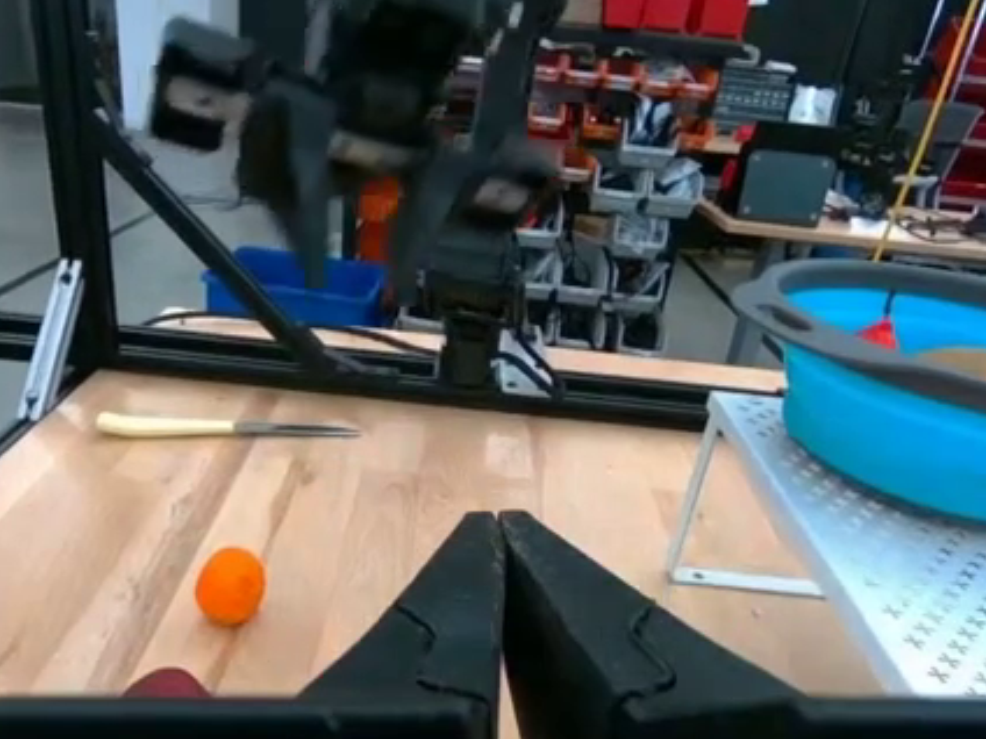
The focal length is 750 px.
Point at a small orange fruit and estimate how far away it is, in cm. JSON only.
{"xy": [233, 575], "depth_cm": 42.7}
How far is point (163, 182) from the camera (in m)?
0.649
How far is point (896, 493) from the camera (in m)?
0.336
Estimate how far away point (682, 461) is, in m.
0.662
